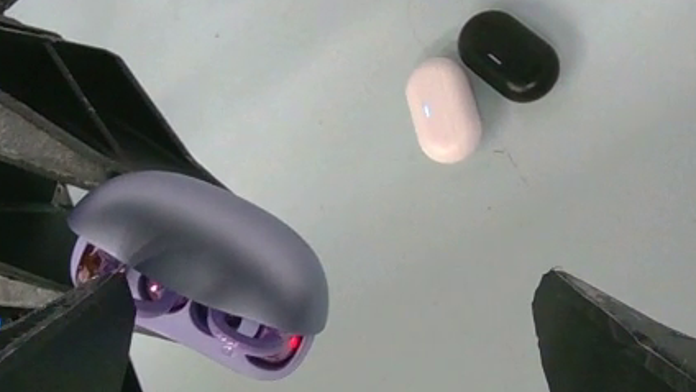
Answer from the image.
Q: Do I correct left or right to get aligned with the black oval case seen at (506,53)?
A: right
Q: Ignoring left-right and up-down, how far ahead of the fingers along the gripper's pointing direction is the black oval case? Give it in millimetres.
A: 249
